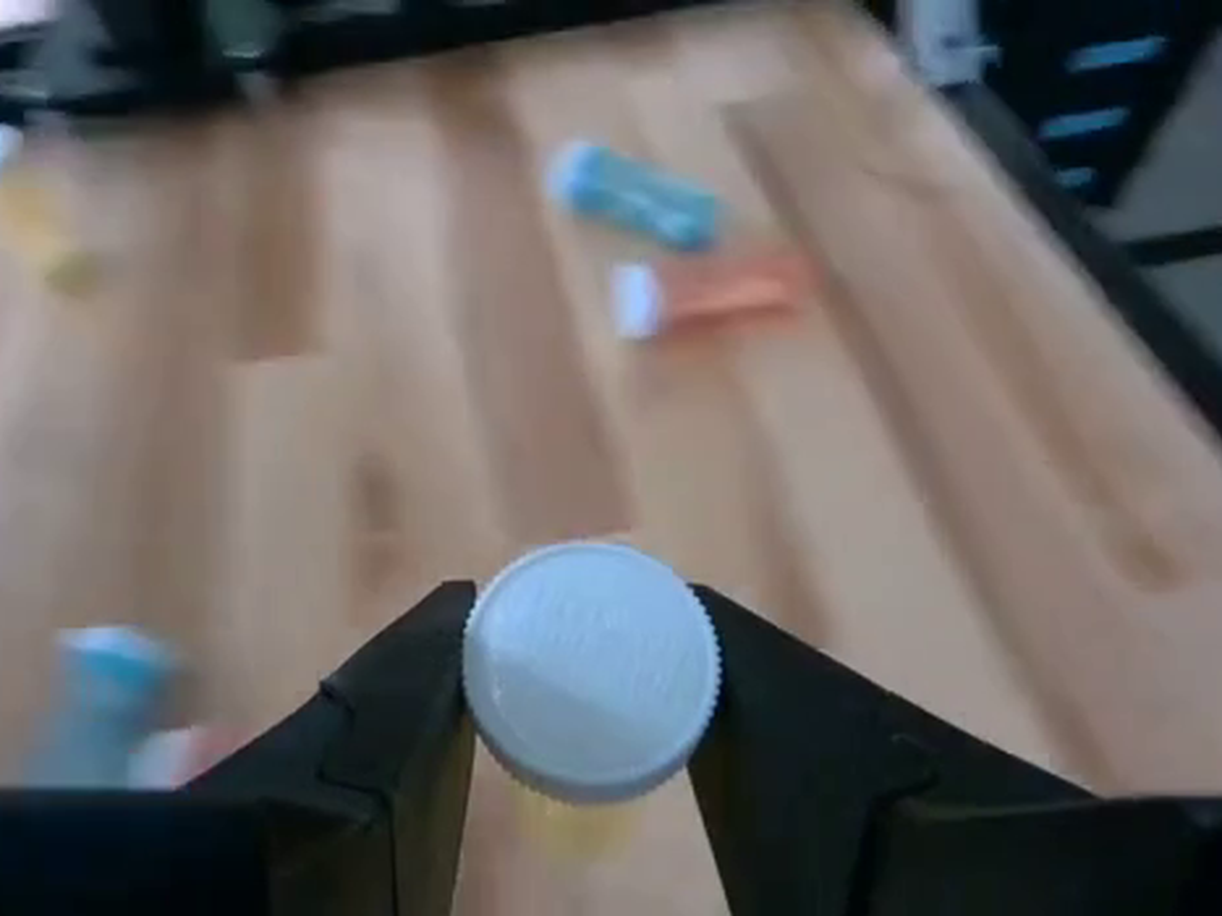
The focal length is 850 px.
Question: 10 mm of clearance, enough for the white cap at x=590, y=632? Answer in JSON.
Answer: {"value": false}

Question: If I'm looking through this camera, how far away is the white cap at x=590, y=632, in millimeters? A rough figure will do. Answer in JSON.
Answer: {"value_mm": 83}

